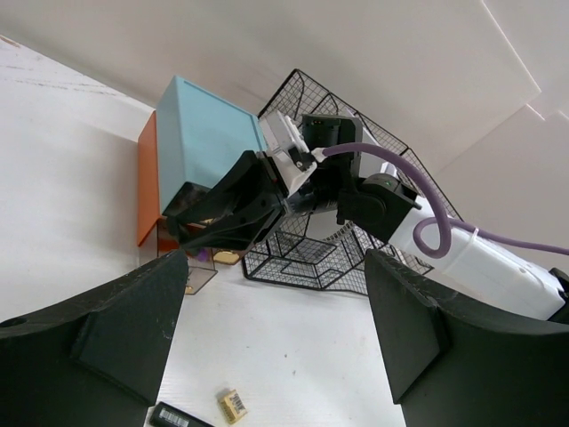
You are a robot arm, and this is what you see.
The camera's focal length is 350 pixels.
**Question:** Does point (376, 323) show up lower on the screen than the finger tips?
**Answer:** Yes

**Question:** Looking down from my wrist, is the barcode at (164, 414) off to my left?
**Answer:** Yes

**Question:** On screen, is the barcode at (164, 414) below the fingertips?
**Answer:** Yes

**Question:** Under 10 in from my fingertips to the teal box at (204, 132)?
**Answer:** No

